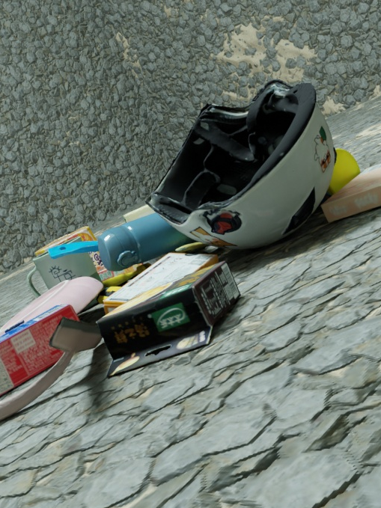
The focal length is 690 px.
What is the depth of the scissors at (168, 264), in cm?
101.0
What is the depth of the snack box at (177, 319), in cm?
67.4
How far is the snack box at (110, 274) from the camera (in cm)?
114.7
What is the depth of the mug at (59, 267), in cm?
110.0
